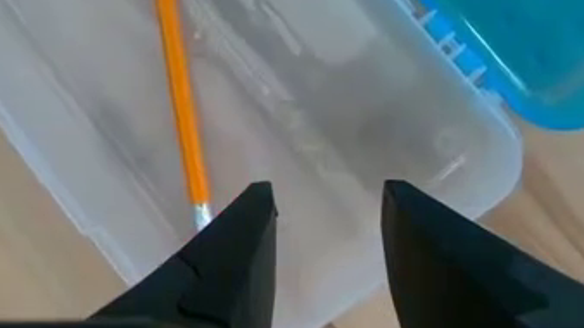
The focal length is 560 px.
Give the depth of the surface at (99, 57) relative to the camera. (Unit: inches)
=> 8.9 inches
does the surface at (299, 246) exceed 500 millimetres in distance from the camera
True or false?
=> false
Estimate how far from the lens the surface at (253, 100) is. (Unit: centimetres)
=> 21.7 centimetres
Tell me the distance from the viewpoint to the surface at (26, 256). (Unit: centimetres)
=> 24.2 centimetres
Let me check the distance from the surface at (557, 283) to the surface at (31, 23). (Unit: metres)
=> 0.226 metres
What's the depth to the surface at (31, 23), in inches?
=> 9.0 inches
